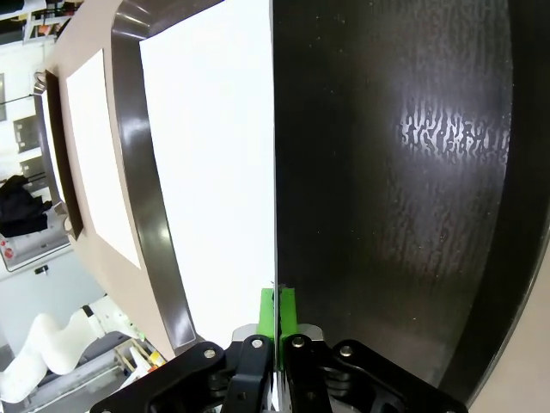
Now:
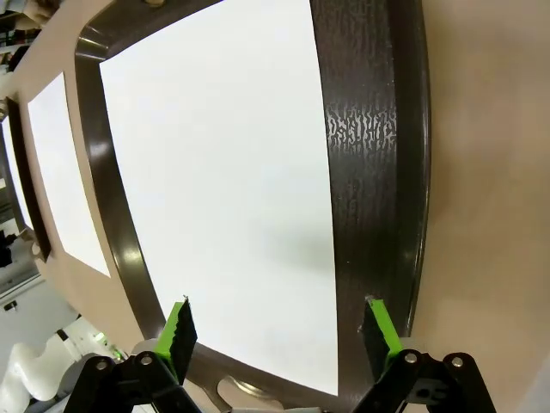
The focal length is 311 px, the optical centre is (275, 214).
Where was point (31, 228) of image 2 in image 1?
[64, 203]
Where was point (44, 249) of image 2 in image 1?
[75, 226]
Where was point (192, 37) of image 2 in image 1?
[247, 17]
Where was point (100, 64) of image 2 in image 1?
[141, 43]
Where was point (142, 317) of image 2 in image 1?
[168, 316]
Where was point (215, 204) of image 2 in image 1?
[260, 215]
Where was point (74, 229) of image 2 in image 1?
[106, 212]
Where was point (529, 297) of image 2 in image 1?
out of view
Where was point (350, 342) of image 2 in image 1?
hidden
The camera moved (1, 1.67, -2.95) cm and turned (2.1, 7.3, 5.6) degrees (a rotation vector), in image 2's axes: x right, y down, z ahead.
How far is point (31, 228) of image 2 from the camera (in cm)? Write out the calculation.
Same point in image 1: (64, 203)
Lens distortion: too large to triangulate
Depth by eye ≈ 63.7 cm
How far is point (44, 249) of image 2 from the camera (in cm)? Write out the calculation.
Same point in image 1: (75, 226)
Lens distortion: too large to triangulate
Depth by eye ≈ 55.8 cm
